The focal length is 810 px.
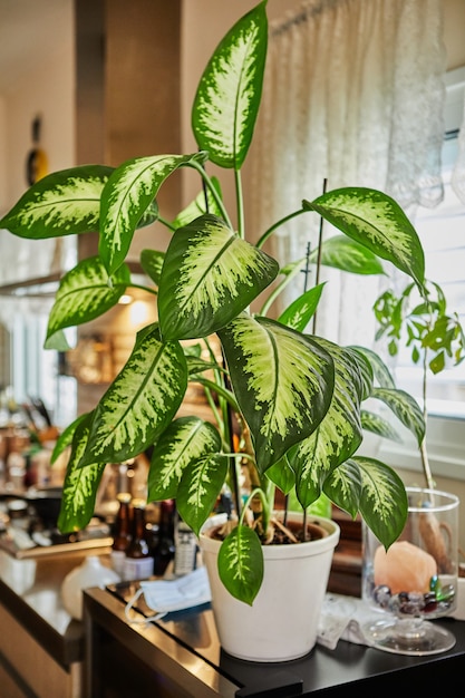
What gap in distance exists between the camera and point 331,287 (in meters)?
1.96

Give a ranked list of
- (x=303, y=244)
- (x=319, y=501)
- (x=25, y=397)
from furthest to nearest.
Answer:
(x=25, y=397), (x=303, y=244), (x=319, y=501)

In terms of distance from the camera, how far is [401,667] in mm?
1291

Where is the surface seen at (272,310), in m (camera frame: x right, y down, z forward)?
(0.11, -0.10, 2.21)

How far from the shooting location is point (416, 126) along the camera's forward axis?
1.72 m

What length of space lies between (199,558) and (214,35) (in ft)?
5.57

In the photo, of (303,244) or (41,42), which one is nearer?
(303,244)

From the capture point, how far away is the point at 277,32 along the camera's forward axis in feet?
7.13

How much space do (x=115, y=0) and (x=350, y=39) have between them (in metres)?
1.13

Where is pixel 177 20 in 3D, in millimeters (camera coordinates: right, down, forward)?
(-190, -1144, 2832)

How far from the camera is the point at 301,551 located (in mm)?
1303

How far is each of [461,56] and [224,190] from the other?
3.19 ft

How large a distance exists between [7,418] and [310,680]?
3486 millimetres

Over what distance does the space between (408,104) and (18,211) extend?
3.06 ft

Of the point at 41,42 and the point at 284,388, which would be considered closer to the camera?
the point at 284,388

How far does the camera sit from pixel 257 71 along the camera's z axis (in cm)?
122

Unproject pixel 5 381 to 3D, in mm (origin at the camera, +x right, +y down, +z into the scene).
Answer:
(-1408, 204, 5031)

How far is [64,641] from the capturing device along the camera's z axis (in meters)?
1.70

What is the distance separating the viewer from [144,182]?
1.07 m

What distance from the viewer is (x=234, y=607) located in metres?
1.33

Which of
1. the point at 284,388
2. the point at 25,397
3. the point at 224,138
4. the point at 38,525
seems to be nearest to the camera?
the point at 284,388

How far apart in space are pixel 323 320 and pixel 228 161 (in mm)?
744

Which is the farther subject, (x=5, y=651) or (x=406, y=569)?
(x=5, y=651)
